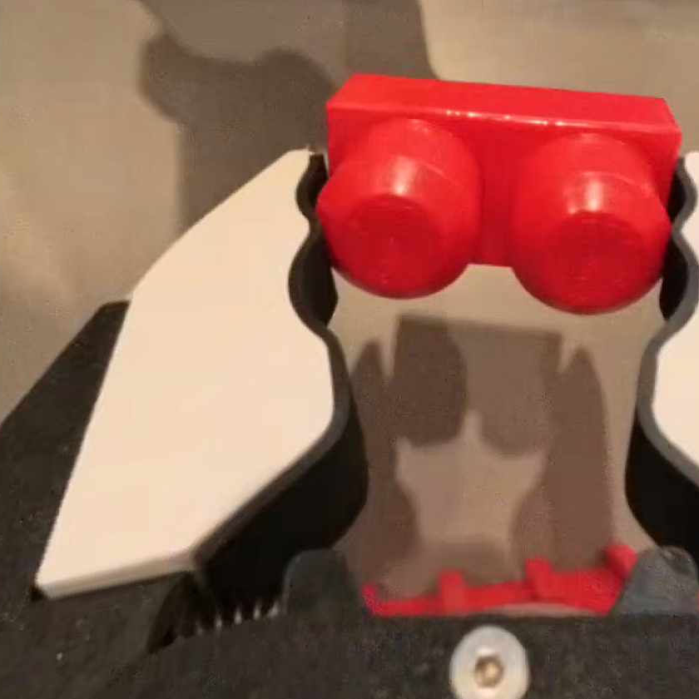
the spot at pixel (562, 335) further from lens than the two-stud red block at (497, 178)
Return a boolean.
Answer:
true
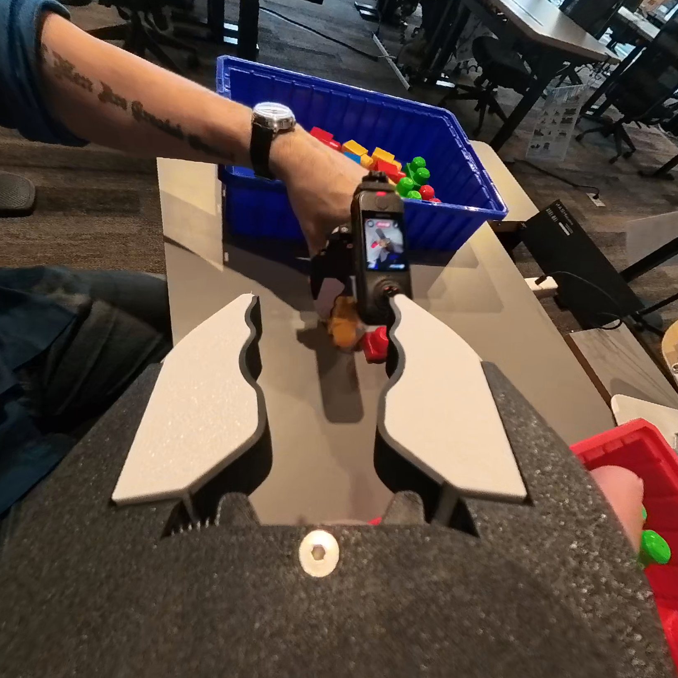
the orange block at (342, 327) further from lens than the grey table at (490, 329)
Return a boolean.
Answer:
false
